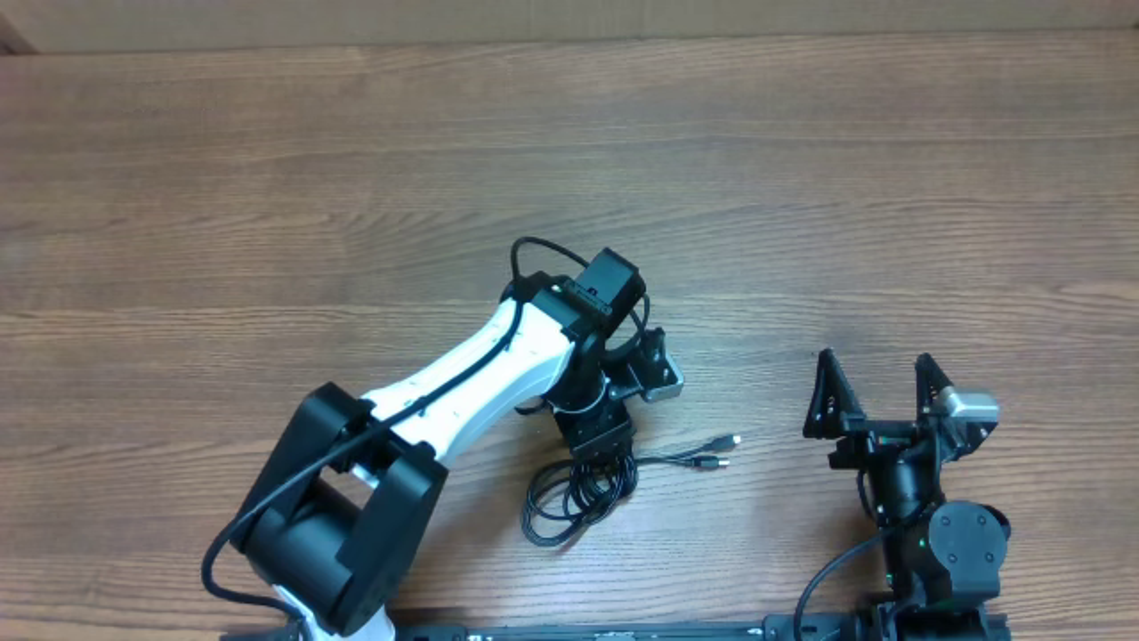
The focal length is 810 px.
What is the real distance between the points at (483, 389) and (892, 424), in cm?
36.9
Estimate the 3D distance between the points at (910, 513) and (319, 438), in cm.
47.8
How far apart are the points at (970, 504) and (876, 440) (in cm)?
9.5
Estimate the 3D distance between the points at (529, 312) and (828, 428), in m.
0.28
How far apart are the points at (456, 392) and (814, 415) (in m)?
0.37
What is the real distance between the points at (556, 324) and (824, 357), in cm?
28.2
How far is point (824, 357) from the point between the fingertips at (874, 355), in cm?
5.1
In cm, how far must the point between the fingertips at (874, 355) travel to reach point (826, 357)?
5.2
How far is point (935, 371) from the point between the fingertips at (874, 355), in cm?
5.4
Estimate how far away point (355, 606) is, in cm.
44.9
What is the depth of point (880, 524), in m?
0.70
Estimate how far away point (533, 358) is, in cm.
56.1
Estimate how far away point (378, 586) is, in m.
0.46
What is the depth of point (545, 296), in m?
0.62
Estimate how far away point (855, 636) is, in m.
0.70
